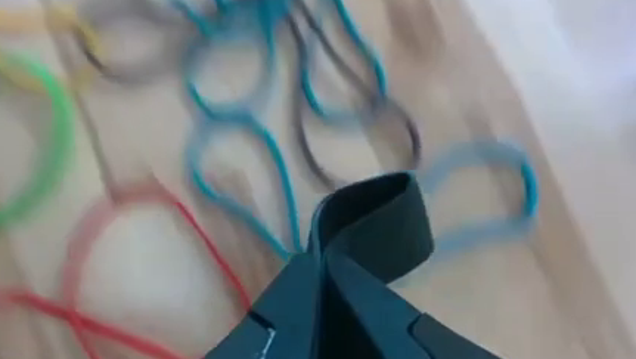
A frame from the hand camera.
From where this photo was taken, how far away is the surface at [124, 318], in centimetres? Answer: 14.3 centimeters
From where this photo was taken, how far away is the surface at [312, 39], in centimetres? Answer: 17.3 centimeters
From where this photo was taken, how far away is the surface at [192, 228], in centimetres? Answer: 15.2 centimeters
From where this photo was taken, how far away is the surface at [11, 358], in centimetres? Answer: 13.6 centimeters
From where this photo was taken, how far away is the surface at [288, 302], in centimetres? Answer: 7.8 centimeters
